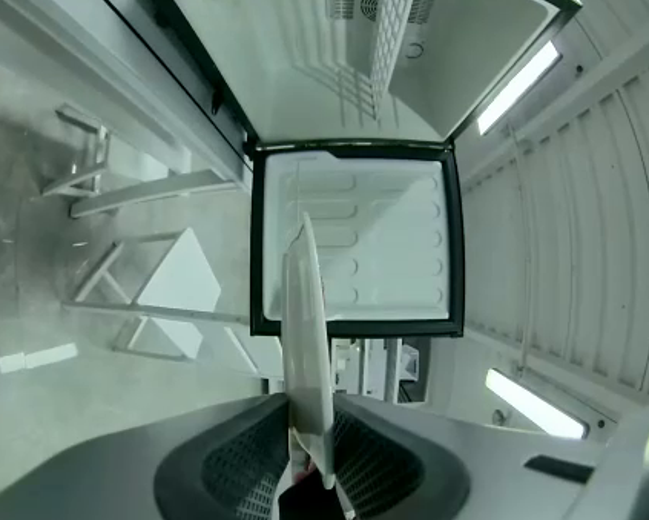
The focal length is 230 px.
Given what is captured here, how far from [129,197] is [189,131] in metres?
0.473

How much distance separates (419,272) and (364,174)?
23.9 centimetres

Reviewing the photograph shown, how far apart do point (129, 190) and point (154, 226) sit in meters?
0.653

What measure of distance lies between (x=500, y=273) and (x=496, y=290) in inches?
8.52

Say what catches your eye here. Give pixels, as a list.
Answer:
- plate (304, 319)

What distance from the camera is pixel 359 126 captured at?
0.490 metres

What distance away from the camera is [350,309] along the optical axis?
1.525 feet

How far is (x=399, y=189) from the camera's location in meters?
0.487

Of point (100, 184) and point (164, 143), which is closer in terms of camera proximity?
point (164, 143)

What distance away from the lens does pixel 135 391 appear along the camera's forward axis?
34.67 inches

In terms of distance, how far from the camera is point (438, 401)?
3247 millimetres

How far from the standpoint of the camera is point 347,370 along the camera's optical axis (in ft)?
10.203

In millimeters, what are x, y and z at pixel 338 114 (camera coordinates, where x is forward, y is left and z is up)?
(491, -35, 334)

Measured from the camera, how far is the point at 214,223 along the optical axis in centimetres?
184.2

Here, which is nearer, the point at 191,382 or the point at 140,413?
the point at 140,413

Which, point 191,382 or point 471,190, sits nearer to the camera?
point 191,382

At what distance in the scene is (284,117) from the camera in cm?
49.3

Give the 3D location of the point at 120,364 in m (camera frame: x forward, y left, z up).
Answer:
(0.822, 0.985, -0.493)
